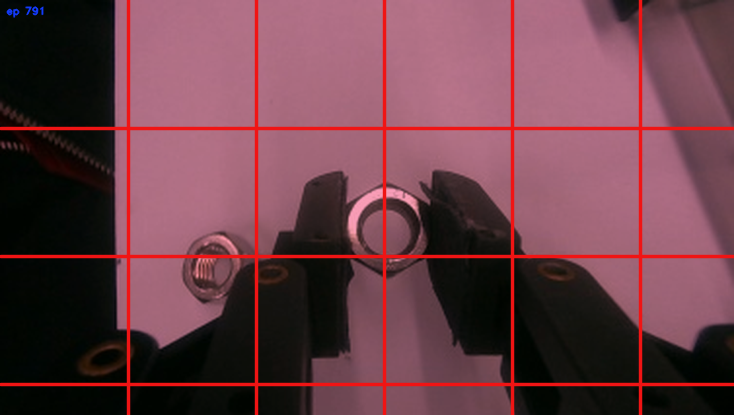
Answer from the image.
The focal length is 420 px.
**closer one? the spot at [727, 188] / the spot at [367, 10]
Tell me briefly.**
Going with the spot at [727, 188].

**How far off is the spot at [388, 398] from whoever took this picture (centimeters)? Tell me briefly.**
Close to 11.8 centimetres.

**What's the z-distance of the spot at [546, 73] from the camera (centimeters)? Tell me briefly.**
The spot at [546, 73] sits about 13.2 centimetres away.

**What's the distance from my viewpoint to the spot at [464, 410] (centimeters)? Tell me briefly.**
That's 11.3 centimetres.

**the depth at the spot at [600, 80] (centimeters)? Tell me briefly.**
Roughly 12.7 centimetres.

